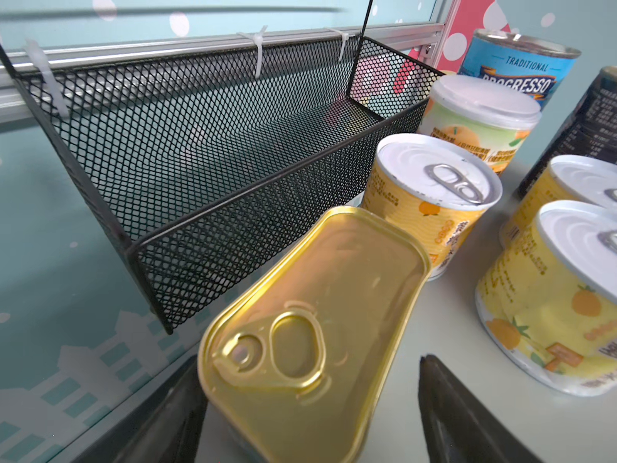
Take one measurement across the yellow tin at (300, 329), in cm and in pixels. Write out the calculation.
Physical span: about 5.6 cm
Opposite edges: (232, 303), (390, 364)
Apparent span = sqrt((390 - 232)^2 + (364 - 303)^2) = 169 px
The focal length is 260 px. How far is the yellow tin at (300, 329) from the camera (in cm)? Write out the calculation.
Distance from the camera = focal length * physical span / apparent span = 260 * 5.6 / 169 = 8.6 cm
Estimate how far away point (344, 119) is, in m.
0.369
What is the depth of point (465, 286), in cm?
17.5
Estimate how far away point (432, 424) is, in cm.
8.3
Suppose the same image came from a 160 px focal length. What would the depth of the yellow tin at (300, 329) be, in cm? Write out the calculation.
Distance from the camera = focal length * physical span / apparent span = 160 * 5.6 / 169 = 5.3 cm
